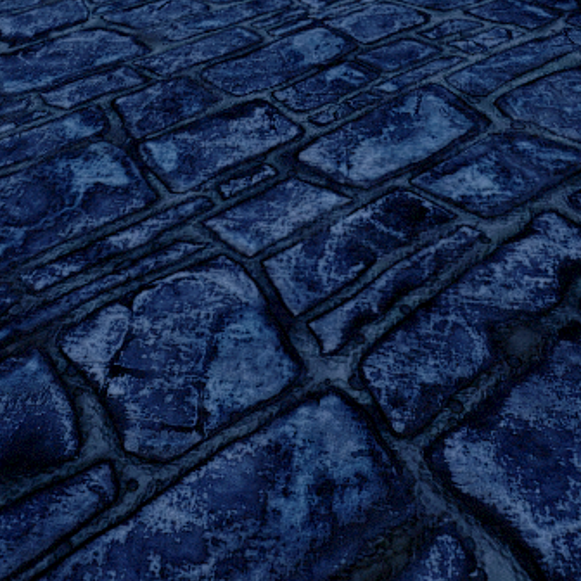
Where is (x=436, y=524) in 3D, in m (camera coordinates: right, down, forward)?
(0.34, 0.54, 1.39)

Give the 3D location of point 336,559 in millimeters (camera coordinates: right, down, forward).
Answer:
(99, 595, 1342)

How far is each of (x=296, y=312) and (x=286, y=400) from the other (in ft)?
1.04

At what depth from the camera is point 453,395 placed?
5.29 feet

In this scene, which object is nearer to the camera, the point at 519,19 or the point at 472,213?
the point at 472,213

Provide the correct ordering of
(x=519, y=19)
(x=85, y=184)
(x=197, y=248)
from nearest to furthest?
(x=197, y=248)
(x=85, y=184)
(x=519, y=19)

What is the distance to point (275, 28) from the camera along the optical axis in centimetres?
330

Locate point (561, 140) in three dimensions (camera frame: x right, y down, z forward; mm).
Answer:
(1188, -671, 2431)

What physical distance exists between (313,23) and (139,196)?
6.22ft

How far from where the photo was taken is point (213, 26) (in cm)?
334

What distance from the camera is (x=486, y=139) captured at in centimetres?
245

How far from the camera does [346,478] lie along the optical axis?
1461 mm

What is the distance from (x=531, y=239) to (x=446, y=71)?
1307 millimetres

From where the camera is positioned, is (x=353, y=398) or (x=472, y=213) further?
(x=472, y=213)

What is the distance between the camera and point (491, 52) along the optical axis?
3018 millimetres

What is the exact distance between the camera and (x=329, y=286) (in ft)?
6.17

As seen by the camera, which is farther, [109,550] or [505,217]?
[505,217]

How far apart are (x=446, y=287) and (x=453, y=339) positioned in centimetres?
21

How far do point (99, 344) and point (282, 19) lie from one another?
2.59 metres

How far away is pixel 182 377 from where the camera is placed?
1650 mm

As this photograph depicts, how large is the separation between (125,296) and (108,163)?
81 centimetres

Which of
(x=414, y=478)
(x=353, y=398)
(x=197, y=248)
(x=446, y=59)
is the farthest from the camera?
(x=446, y=59)

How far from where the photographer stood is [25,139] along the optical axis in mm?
2504
